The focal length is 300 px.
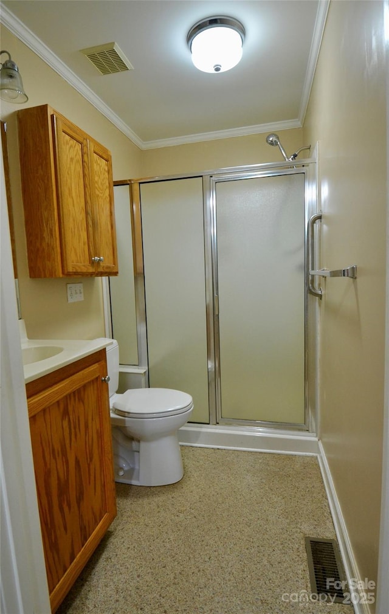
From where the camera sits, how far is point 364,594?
0.99 m

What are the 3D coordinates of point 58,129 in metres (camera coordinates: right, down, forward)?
(-0.66, -0.87, 1.48)

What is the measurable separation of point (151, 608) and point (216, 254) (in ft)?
6.06

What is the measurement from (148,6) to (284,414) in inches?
98.3

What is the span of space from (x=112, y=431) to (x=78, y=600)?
795mm

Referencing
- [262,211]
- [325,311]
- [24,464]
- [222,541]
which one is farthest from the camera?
[262,211]

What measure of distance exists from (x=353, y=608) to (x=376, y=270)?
119 cm

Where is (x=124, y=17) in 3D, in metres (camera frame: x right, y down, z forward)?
(-0.36, -1.48, 1.56)

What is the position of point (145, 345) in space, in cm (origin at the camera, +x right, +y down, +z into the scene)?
(-38, 30, 237)

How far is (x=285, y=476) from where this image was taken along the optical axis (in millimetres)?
1819

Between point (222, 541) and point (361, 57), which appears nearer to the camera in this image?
point (361, 57)

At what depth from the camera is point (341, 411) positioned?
1337 mm

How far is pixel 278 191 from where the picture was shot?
2.05 m

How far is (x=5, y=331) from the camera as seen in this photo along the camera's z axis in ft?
2.09

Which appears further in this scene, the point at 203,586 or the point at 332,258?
the point at 332,258

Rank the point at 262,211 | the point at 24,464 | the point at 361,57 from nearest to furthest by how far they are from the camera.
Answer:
1. the point at 24,464
2. the point at 361,57
3. the point at 262,211

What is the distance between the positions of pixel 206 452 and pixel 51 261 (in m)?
1.59

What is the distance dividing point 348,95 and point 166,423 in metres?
1.71

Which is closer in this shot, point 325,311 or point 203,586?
point 203,586

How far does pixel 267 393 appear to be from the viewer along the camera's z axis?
2.20 metres

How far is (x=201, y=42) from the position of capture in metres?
1.66

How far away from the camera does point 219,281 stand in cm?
220

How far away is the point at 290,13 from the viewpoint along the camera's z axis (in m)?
1.56
